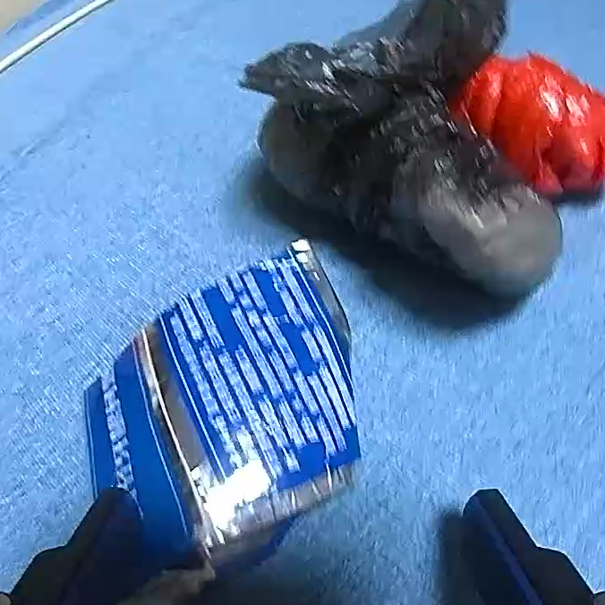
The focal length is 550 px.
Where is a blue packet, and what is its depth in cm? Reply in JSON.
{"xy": [224, 416], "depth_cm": 11.6}
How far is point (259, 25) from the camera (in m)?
0.311
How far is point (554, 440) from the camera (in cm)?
13.1
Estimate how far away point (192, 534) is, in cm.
10.6
